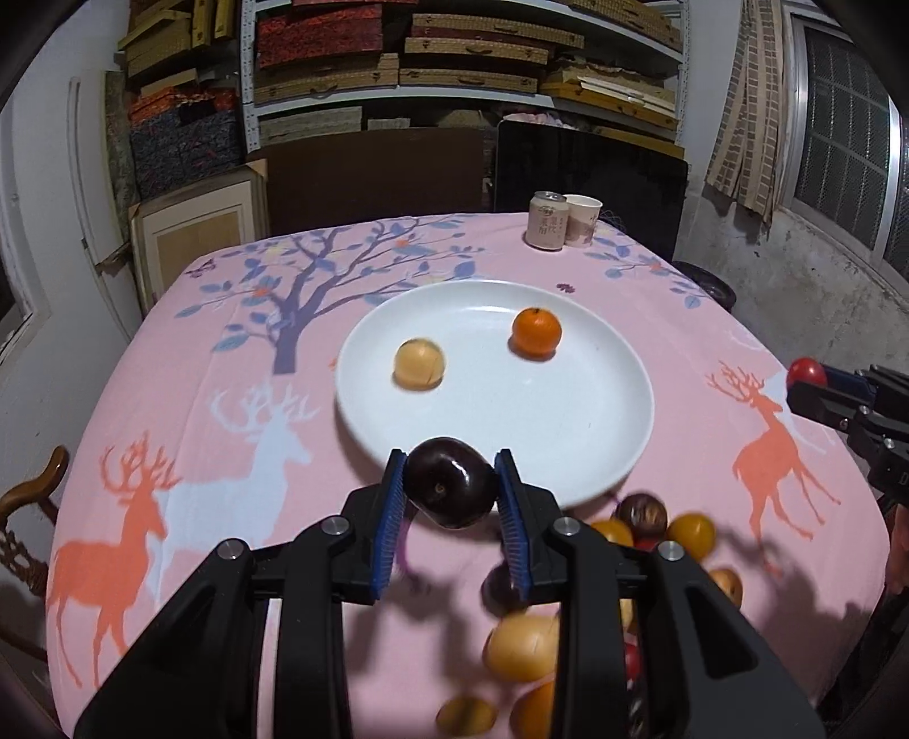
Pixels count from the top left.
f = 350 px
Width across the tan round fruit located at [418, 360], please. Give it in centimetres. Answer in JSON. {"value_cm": 4.0}
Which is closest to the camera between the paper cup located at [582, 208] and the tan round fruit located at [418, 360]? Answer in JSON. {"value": "tan round fruit"}
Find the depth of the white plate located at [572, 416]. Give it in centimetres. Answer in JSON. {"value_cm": 26.9}
